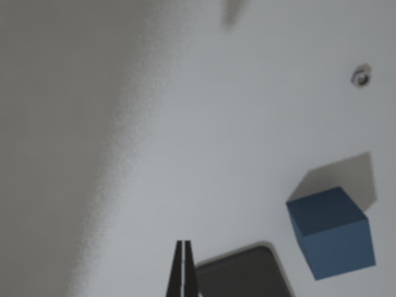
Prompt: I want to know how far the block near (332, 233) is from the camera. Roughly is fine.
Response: approximately 21 cm

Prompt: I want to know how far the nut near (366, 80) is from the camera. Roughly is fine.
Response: approximately 21 cm

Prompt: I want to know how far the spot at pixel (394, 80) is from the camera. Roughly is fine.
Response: approximately 22 cm

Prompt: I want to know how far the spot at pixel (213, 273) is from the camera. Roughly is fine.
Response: approximately 26 cm

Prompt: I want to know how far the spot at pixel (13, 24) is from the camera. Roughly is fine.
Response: approximately 19 cm

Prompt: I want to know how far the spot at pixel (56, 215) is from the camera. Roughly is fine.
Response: approximately 25 cm

